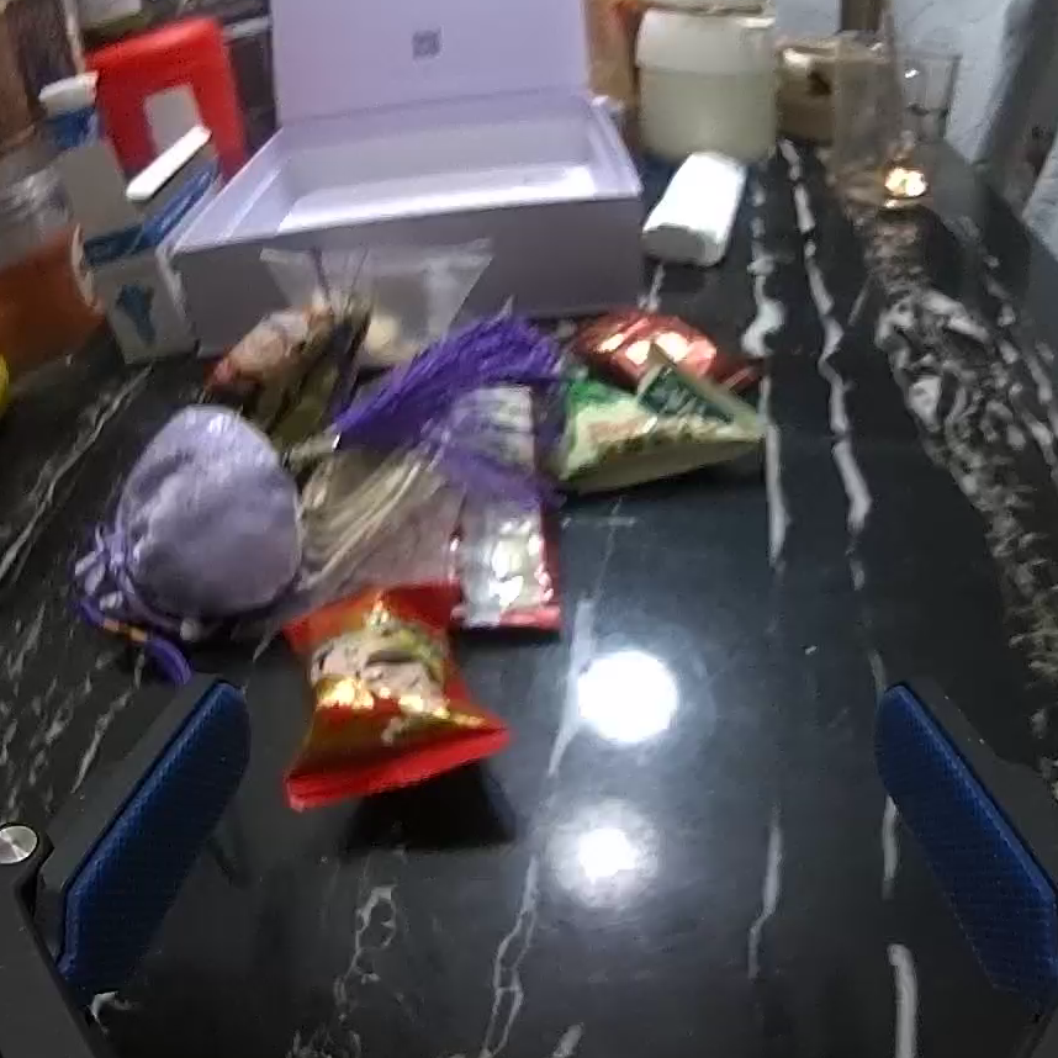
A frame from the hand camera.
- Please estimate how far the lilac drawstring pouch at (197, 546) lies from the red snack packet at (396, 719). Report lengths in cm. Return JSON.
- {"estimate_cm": 8.8}
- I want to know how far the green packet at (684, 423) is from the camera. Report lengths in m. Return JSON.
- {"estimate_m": 0.253}
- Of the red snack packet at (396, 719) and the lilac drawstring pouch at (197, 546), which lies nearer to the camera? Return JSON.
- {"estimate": "red snack packet"}
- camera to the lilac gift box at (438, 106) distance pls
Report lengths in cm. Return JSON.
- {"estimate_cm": 48.5}
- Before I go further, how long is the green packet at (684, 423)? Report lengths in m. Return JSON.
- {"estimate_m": 0.064}
